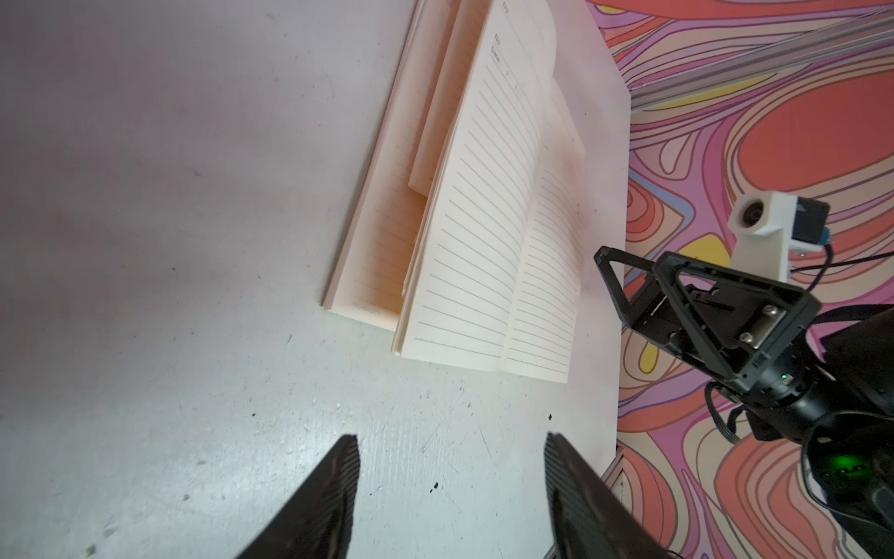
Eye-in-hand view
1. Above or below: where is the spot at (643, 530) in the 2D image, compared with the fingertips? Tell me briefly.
The spot at (643, 530) appears below the fingertips in the 2D image.
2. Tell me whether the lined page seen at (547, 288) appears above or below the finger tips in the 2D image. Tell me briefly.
In the 2D image, the lined page seen at (547, 288) is above the finger tips.
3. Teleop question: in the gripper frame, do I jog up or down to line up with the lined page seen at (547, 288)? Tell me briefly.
Move down.
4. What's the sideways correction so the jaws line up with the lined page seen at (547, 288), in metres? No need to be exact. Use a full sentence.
Seen from the wrist camera, the lined page seen at (547, 288) is offset from the fingertips by 0.11m right.
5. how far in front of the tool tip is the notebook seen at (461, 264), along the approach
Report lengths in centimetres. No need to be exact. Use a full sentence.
Moving straight along its axis, the tool tip reaches the level of the notebook seen at (461, 264) after 10cm.
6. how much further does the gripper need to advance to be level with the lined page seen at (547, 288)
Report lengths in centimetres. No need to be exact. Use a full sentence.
To be level with the lined page seen at (547, 288), the gripper must still advance 25cm.
